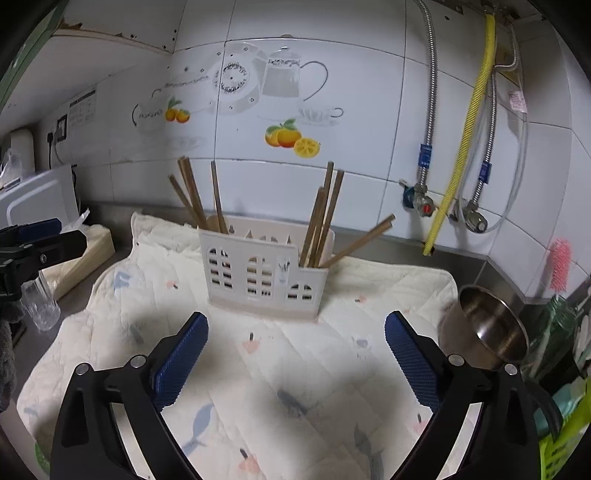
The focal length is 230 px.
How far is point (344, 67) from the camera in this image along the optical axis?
29.2cm

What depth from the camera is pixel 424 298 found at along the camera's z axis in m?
0.42

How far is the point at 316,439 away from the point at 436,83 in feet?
1.75

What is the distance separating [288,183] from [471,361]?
437mm

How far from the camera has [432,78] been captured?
0.781 feet

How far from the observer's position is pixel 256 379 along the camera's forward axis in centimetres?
26.0

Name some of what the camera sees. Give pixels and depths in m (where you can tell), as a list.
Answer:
- pink bottle brush (560, 264)
- steel bowl (488, 329)
- pale quilted cloth (259, 369): 0.275 m
- white plastic utensil holder (264, 271): 0.317 m
- clear glass (41, 303)

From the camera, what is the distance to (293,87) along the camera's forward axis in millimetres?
322

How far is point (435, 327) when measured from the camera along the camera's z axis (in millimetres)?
364

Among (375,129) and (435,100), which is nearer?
(435,100)

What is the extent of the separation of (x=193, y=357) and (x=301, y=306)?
10.61 inches

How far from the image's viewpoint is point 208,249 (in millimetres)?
315

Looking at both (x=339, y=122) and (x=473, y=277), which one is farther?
(x=473, y=277)

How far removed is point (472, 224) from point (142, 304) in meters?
0.62

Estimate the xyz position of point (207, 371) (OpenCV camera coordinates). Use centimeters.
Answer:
(-11.6, 16.1, 25.8)

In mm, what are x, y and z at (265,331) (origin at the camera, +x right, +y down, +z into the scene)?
(-46, 124, 337)

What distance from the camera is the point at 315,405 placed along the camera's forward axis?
9.22 inches

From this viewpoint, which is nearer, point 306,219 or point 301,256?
point 301,256
